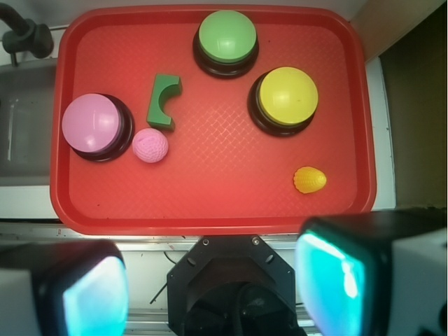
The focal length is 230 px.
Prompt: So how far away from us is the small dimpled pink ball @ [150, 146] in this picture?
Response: 25.8cm.

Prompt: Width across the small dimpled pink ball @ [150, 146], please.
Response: 4.1cm.

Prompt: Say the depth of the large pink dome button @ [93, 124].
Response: 26.1cm.

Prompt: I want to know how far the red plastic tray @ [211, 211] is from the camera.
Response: 28.7cm.

